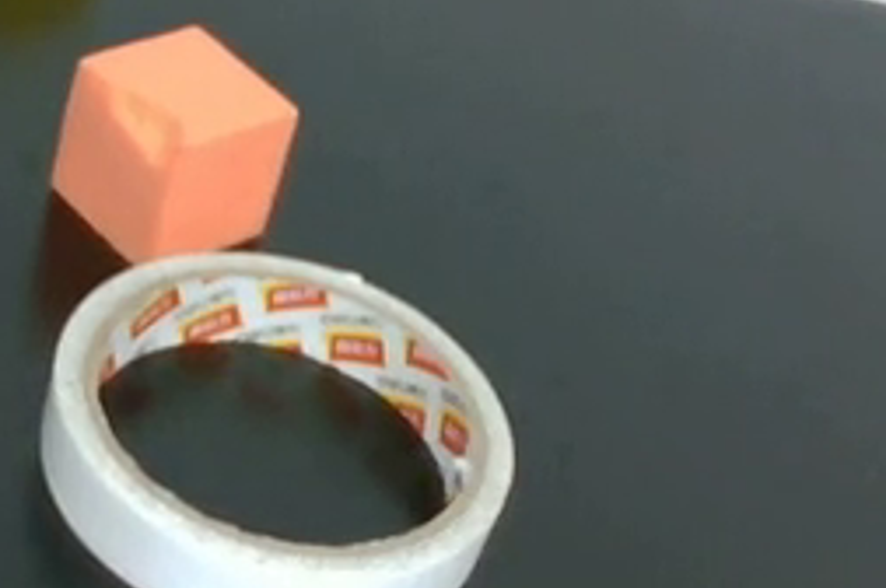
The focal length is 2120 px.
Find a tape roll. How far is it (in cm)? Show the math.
Position in the image: (236, 579)
Edge pixels: (48, 404), (505, 495)
Span in pixels = √((505 − 48)² + (495 − 404)²) = 466 px
Real span ≈ 9.3 cm
Depth = focal length × real span ÷ span in pixels = 2120 × 9.3 ÷ 466 = 42.3 cm
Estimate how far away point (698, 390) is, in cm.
49.3
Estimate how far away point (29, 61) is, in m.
0.53
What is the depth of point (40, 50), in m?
0.53
